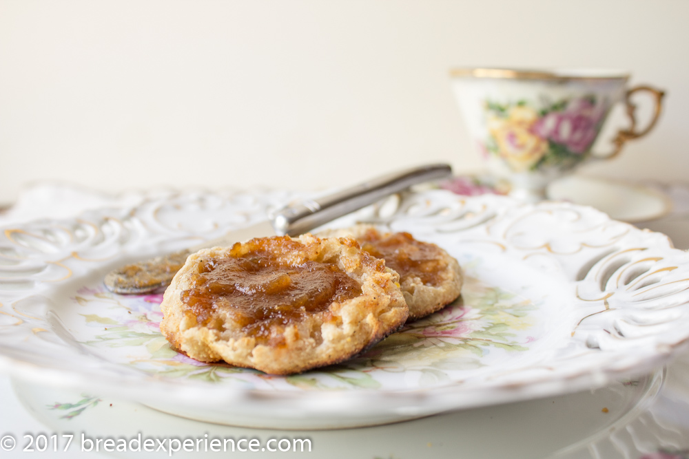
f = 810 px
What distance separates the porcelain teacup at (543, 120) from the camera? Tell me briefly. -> Maybe 41.7 cm.
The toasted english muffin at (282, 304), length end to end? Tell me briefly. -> Looks like 7.6 cm.
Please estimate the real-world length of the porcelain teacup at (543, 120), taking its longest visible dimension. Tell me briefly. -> Probably 10.0 cm.
